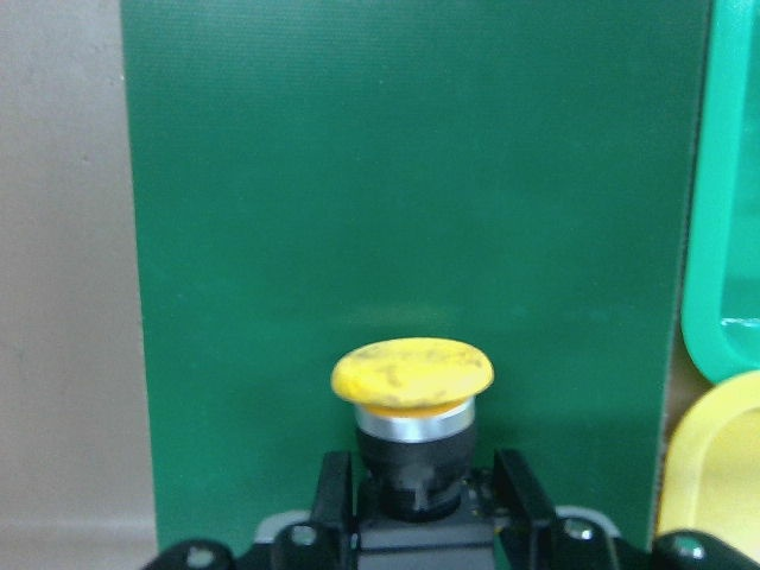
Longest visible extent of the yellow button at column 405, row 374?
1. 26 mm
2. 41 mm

2. 41 mm

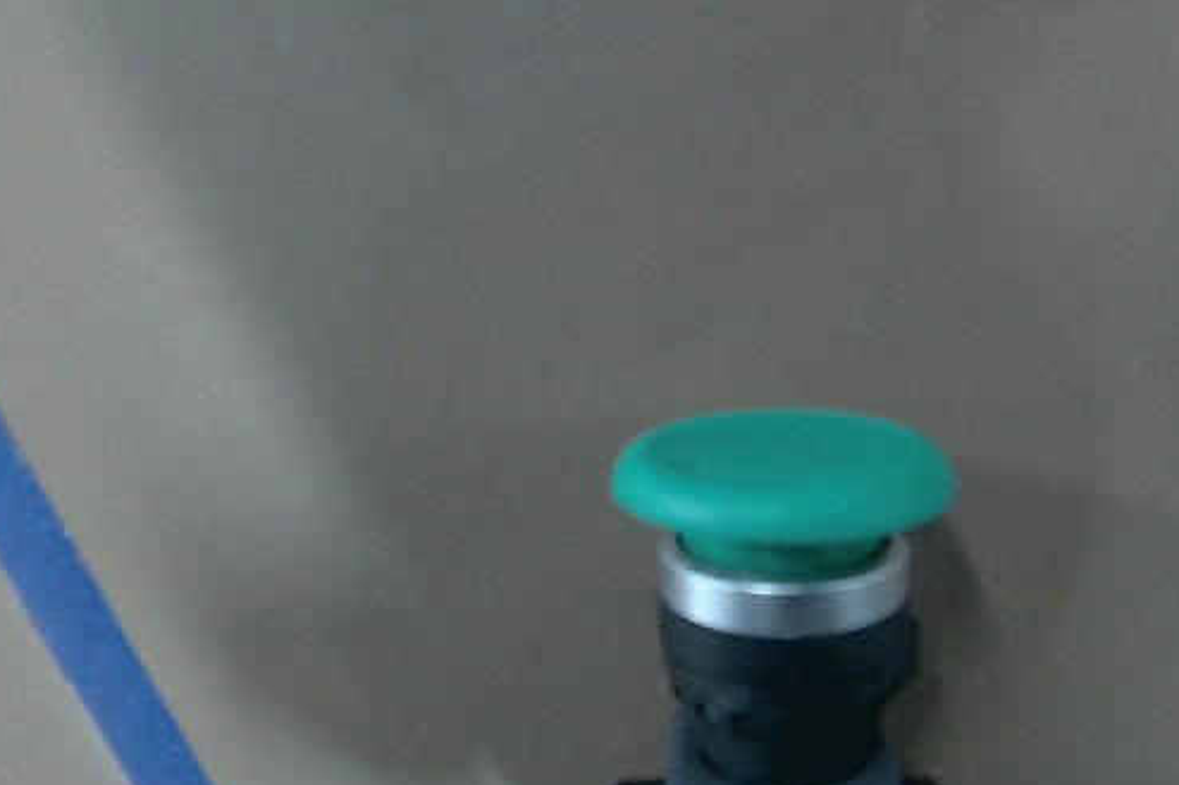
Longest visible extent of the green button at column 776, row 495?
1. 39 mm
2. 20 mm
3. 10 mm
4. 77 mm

1. 39 mm

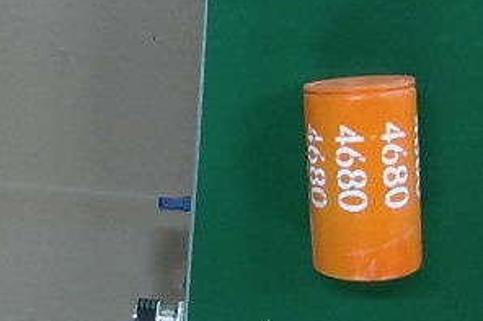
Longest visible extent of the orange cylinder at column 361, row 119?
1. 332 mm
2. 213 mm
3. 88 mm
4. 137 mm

3. 88 mm

